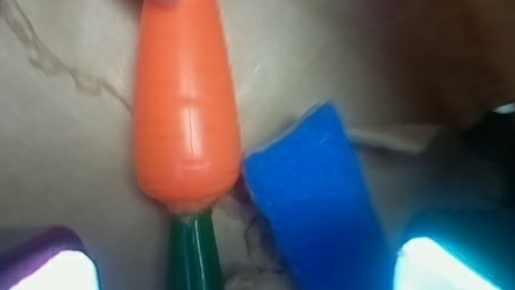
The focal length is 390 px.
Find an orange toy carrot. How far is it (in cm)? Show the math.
Pixel: (185, 138)
Endpoints: (134, 128), (238, 128)
Apparent span = 238 − 134 = 104 px
Real span ≈ 2.9 cm
Depth = focal length × real span / apparent span = 390 × 2.9 / 104 = 10.9 cm
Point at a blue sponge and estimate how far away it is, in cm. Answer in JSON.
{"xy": [305, 179], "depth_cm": 10.8}
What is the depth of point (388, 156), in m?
0.13
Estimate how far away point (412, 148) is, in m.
0.13
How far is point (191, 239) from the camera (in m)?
0.10
